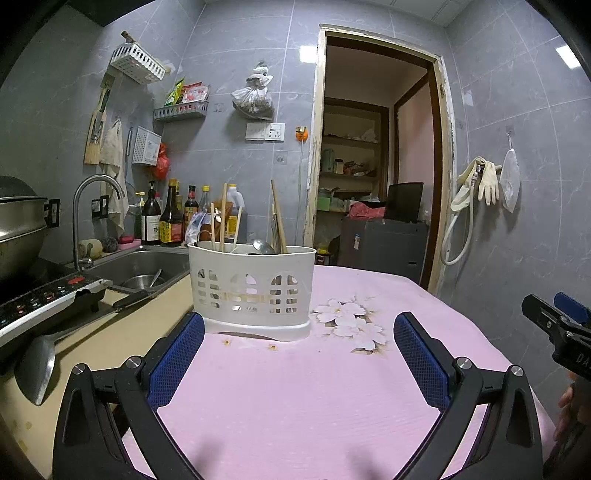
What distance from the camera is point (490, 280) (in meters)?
0.737

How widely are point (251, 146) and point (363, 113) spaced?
5.739ft

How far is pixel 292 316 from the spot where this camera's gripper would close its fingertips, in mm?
188

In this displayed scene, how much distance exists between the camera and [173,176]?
36.98 inches

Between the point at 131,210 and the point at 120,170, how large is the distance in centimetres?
19.3

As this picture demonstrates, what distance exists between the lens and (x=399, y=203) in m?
1.614

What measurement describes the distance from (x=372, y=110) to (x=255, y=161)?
177.8cm

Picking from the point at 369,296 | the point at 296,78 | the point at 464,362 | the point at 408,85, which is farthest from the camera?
the point at 408,85

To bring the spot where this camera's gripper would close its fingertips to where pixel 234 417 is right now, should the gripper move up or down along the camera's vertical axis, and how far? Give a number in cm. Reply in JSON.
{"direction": "down", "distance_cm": 11.9}

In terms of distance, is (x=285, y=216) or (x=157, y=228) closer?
(x=157, y=228)

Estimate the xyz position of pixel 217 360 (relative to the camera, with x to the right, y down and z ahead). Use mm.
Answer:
(-98, 137, 243)

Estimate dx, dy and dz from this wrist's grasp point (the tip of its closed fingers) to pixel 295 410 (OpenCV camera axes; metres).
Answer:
(-0.001, 0.120, 0.047)

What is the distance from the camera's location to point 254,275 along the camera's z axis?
288 millimetres

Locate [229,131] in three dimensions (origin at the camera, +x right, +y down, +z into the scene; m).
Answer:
(-0.306, -0.536, 0.903)

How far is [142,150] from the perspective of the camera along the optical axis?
0.708m

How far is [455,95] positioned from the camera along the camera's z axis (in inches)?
32.24

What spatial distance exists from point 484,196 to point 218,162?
1.217 meters

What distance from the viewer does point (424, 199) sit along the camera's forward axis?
4.581ft

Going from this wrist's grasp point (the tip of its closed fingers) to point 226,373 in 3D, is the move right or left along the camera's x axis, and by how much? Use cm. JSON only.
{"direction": "left", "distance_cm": 8.0}

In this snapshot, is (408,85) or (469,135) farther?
(408,85)

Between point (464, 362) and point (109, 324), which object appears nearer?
point (464, 362)

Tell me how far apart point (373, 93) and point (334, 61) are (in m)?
0.569

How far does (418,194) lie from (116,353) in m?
1.660

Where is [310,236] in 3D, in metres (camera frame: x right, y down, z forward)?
(0.063, -0.054, 1.010)

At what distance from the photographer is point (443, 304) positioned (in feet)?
1.438

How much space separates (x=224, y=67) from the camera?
0.829m

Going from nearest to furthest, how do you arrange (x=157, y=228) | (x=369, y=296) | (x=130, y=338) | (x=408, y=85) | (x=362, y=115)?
(x=130, y=338) → (x=369, y=296) → (x=157, y=228) → (x=408, y=85) → (x=362, y=115)
